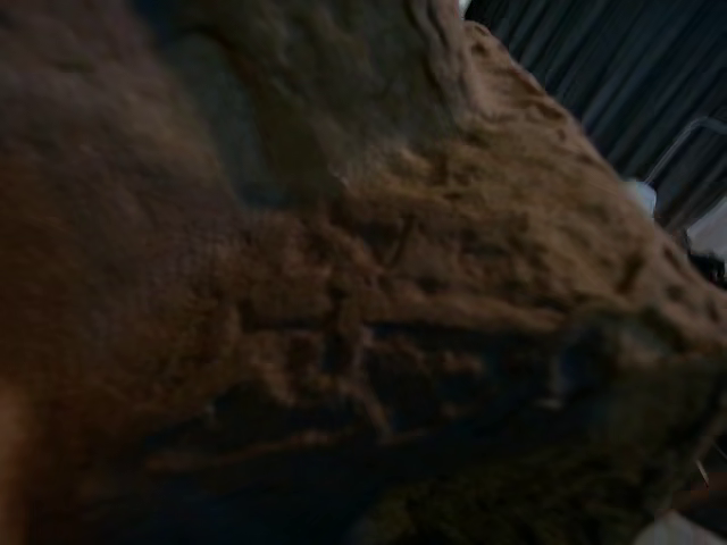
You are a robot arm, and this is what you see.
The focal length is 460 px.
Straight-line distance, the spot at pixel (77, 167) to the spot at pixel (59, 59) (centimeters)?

1.5 centimeters

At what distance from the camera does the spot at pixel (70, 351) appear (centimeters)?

6.5 centimeters

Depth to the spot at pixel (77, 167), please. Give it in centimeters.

6.4 centimeters

